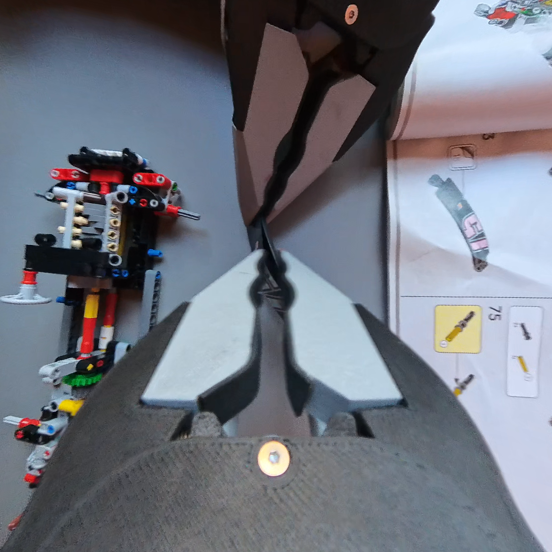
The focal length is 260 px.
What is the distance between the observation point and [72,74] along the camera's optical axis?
216 millimetres

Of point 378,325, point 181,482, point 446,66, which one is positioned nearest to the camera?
point 181,482

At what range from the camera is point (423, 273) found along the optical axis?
0.553 feet

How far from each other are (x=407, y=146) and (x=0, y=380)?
0.36 meters

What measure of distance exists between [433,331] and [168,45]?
284mm

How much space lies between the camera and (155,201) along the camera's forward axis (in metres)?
0.17

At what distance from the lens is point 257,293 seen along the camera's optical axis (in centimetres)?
10.8

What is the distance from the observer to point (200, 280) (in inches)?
7.66

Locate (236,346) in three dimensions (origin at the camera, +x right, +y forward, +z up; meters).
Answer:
(-0.012, 0.078, -0.021)

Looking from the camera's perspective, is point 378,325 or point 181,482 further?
point 378,325

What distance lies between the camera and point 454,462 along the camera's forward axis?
5.3 cm

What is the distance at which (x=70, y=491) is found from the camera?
0.156 ft

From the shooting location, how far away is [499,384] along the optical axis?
0.529ft

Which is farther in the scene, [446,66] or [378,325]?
[446,66]

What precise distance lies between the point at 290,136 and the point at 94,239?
5.23 inches

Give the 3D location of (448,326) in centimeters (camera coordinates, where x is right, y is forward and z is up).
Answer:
(10.8, 16.6, -3.2)

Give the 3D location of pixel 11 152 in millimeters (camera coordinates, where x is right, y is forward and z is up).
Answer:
(-224, 221, 105)

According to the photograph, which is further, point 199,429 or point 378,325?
point 378,325

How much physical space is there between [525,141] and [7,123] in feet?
1.28

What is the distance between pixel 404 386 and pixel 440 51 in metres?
0.18

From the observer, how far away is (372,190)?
17.9 centimetres

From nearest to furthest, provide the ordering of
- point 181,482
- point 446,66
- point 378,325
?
point 181,482 → point 378,325 → point 446,66

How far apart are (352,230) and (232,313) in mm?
121
